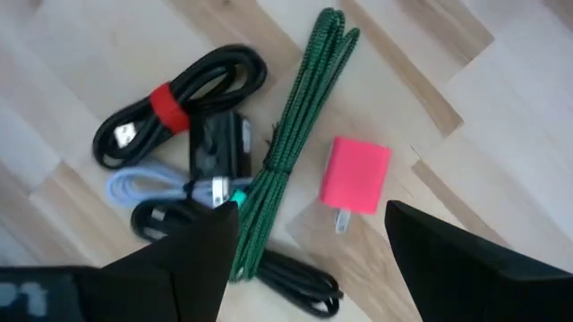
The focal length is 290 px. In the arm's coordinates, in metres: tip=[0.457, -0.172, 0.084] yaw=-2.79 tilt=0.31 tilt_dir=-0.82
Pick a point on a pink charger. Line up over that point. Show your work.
Pink charger: pixel (356, 175)
Going straight down, the gripper lands at: (318, 190)
Offset right in the image ≈ 0.021 m
Offset up in the image ≈ 0.010 m
Image right, in the arm's axes = (cos(yaw), sin(yaw)) = (cos(-2.79), sin(-2.79)) = (-0.939, -0.344)
Image up, in the arm's axes = (-sin(yaw), cos(yaw)) = (0.344, -0.939)
Move = offset right · image right + offset up · image up = 0.021 · (-0.939, -0.344) + 0.010 · (0.344, -0.939) = (-0.016, -0.017) m
Goal = tip + move = (0.457, -0.172) + (-0.016, -0.017) = (0.441, -0.189) m
Length of the move = √((-0.016)² + (-0.017)²) = 0.023 m
Lined up before the move (within 0.02 m)? 0.023 ≥ 0.02, so no
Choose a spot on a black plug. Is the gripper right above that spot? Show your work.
Black plug: pixel (215, 147)
Going straight down, the gripper lands at: (318, 190)
Offset right in the image ≈ -0.059 m
Offset up in the image ≈ 0.026 m
Image right, in the arm's axes = (cos(yaw), sin(yaw)) = (cos(-2.79), sin(-2.79)) = (-0.939, -0.344)
Image up, in the arm's axes = (-sin(yaw), cos(yaw)) = (0.344, -0.939)
Move = offset right · image right + offset up · image up = -0.059 · (-0.939, -0.344) + 0.026 · (0.344, -0.939) = (0.064, -0.004) m
Goal = tip + move = (0.457, -0.172) + (0.064, -0.004) = (0.521, -0.176) m
Length of the move = √(0.064² + (-0.004)²) = 0.064 m
Lined up (within 0.02 m)? 0.064 ≥ 0.02, so no
